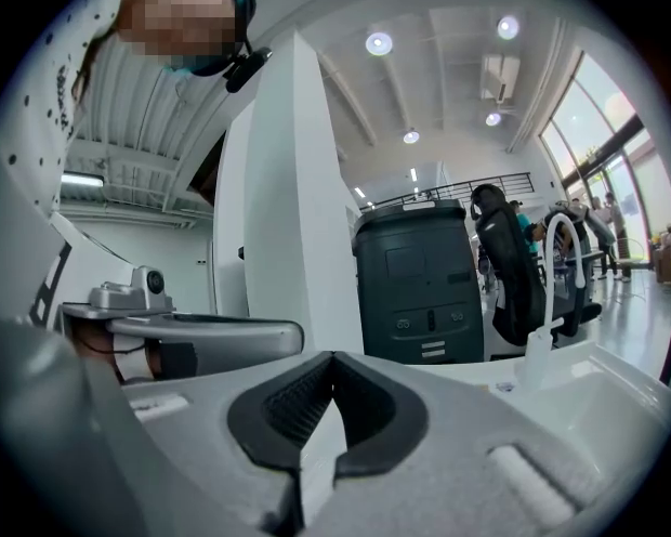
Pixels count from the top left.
closer to camera: pixel (368, 140) or pixel (424, 289)?
[1] pixel (424, 289)
[2] pixel (368, 140)
Answer: 1
For this image, determine the depth of pixel (369, 326).
[1] 1.098m
[2] 0.674m
Answer: 2
Which sits closer to the camera, pixel (363, 359) or pixel (422, 164), in this frame?
[1] pixel (422, 164)
[2] pixel (363, 359)
Answer: 2
Which one's further back, pixel (369, 175) or pixel (464, 266)?
[1] pixel (464, 266)
[2] pixel (369, 175)
Answer: 2
Please determine how far apart pixel (368, 140) and pixel (363, 359) are.
[1] 12.230m
[2] 3.423m
[3] 1.811m
[4] 6.470m
Answer: 4
